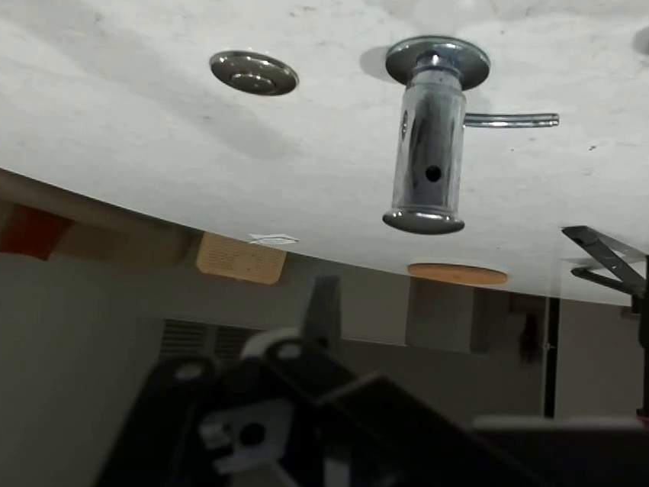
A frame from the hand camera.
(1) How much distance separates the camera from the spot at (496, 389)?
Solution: 21.5 ft.
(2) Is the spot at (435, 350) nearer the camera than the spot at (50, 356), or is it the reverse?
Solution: The spot at (50, 356).
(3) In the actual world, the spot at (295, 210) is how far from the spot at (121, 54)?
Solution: 1.2 ft.
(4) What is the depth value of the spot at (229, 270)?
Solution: 9.5 ft.
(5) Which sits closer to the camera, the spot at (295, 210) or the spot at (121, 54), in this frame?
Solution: The spot at (121, 54).
